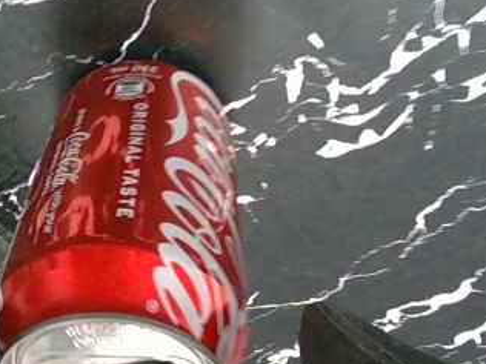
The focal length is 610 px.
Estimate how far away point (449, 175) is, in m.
0.237
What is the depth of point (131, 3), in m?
0.195
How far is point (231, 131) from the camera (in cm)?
21.9
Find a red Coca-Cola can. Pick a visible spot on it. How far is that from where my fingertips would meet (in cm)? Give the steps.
Where the fingertips would meet: at (132, 310), depth ≈ 14.9 cm
Red Coca-Cola can: at (119, 317), depth ≈ 12.6 cm
Forward = object depth − fingertip depth = 12.6 − 14.9 = -2.3 cm
Right of the fingertips ≈ -0.2 cm
Down from the fingertips ≈ -0.1 cm
Straight-line distance = √(forward² + right² + down²) = √((-2.3)² + (-0.2)² + (-0.1)²) = 2.3 cm
